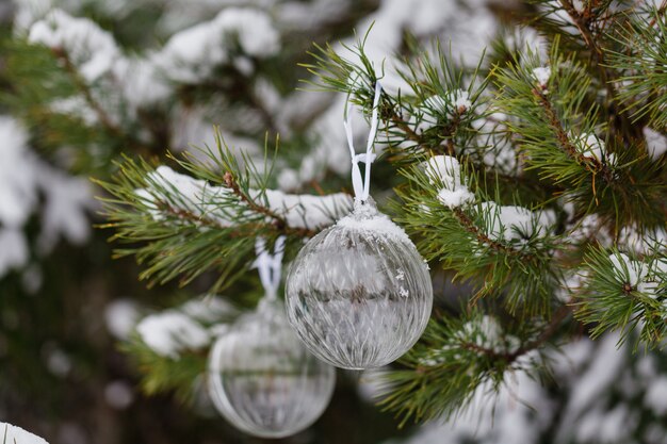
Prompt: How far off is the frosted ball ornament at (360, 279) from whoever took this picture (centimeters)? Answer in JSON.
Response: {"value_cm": 58.9}

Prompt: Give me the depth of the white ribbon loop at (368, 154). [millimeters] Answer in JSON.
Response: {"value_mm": 604}

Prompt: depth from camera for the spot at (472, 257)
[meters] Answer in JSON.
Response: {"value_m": 0.598}

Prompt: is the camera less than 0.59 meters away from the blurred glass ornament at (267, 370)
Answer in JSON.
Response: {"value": false}

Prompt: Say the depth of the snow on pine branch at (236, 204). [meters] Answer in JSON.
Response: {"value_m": 0.639}

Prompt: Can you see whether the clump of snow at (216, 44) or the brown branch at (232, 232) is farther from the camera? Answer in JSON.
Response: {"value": "clump of snow"}

